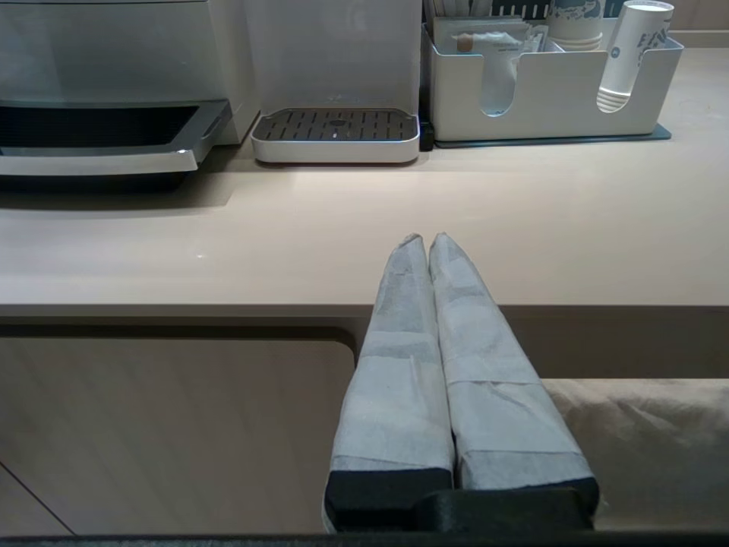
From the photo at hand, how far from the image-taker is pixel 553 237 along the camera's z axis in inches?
17.49

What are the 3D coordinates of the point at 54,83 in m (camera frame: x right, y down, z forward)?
(-0.334, -0.205, 0.548)

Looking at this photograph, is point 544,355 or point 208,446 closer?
point 544,355

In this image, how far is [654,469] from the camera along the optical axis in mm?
692

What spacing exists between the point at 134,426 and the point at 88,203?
9.08 inches

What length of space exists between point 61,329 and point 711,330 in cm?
53.8

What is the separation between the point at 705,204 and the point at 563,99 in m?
0.19

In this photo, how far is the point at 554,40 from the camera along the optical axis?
0.59 m

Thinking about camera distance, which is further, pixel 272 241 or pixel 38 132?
pixel 38 132

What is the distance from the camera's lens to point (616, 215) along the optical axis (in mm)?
470

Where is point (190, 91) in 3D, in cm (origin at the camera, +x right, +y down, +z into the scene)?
(-19.0, -20.0, 55.4)

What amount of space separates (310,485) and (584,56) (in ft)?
1.86

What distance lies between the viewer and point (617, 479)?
0.71 m

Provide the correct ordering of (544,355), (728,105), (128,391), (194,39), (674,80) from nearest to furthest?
(544,355)
(128,391)
(194,39)
(728,105)
(674,80)

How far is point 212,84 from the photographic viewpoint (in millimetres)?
551

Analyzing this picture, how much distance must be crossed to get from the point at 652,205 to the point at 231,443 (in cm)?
49.1

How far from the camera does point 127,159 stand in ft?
1.52

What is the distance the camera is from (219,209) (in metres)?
0.50

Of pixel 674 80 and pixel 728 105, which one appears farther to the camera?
pixel 674 80

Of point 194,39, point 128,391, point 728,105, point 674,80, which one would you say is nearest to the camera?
point 128,391

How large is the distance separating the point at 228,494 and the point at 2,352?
0.29 metres

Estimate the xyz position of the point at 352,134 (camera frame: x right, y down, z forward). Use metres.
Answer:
(-0.013, -0.157, 0.560)

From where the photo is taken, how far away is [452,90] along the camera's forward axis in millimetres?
551
